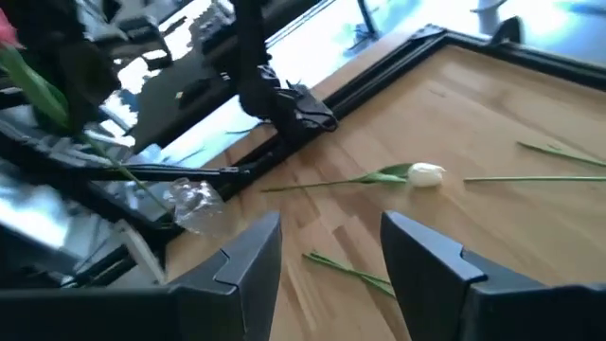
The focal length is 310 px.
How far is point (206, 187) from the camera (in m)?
0.554
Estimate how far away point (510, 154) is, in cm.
41.1
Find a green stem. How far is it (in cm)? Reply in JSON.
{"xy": [552, 152], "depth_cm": 38.6}
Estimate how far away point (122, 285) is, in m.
0.631
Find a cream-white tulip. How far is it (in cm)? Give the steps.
Location: (423, 173)
Opposite edges: (408, 175), (441, 175)
Span in pixels = 441 - 408 = 33 px
Actual span ~ 4.4 cm
Distance = focal length * actual span / span in pixels = 310 * 4.4 / 33 = 41.3 cm
